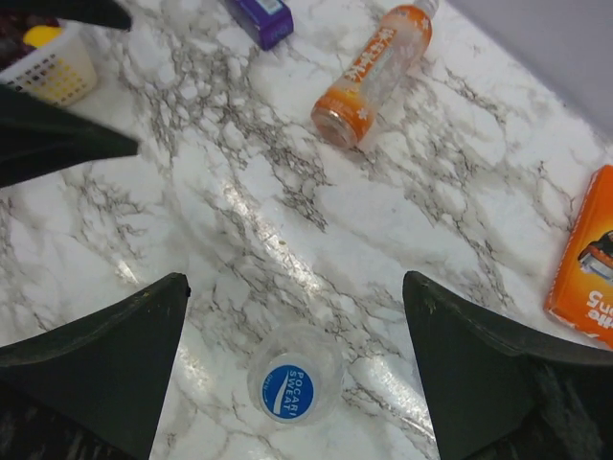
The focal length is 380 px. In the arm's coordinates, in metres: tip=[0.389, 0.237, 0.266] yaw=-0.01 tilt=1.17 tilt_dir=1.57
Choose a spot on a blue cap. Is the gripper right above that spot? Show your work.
Blue cap: at (289, 391)
Spot straight below the gripper: (313, 323)
Offset right in the picture ≈ -0.006 m
Offset up in the picture ≈ -0.045 m
Picture right, in the arm's axes = (cos(yaw), sin(yaw)) = (cos(-0.01), sin(-0.01)) = (1.000, -0.010)
Picture up, in the arm's axes = (-sin(yaw), cos(yaw)) = (0.010, 1.000)
Move = offset right * picture right + offset up * picture up = -0.006 * (1.000, -0.010) + (-0.045) * (0.010, 1.000) = (-0.006, -0.045) m
New position = tip + move = (0.389, 0.237) + (-0.006, -0.045) = (0.383, 0.192) m
Distance to move = sqrt((-0.006)^2 + (-0.045)^2) = 0.045 m
Lined up (within 0.02 m)? 0.045 >= 0.02, so no
